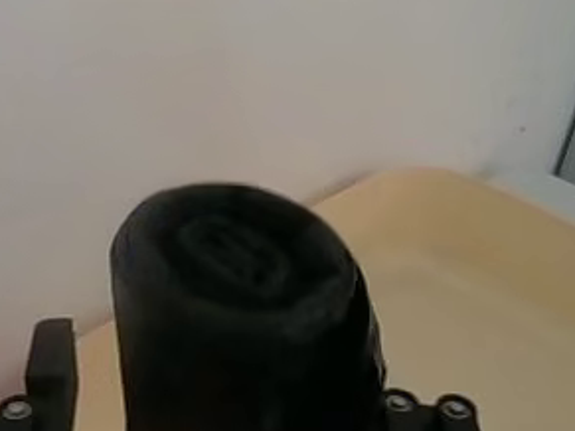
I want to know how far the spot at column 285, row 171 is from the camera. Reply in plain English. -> The spot at column 285, row 171 is at a depth of 0.511 metres.
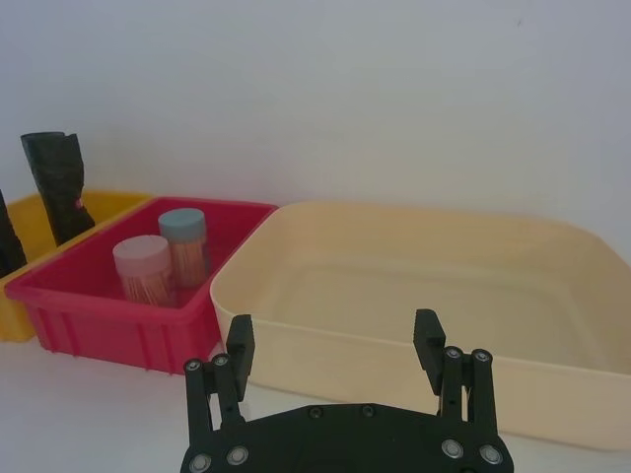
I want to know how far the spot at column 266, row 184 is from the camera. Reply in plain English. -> The spot at column 266, row 184 is at a depth of 0.539 metres.
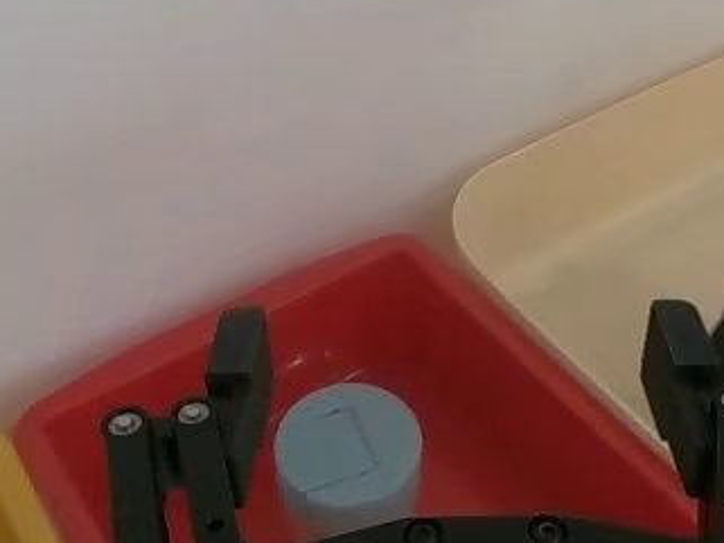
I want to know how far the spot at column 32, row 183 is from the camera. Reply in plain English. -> The spot at column 32, row 183 is at a depth of 0.321 metres.
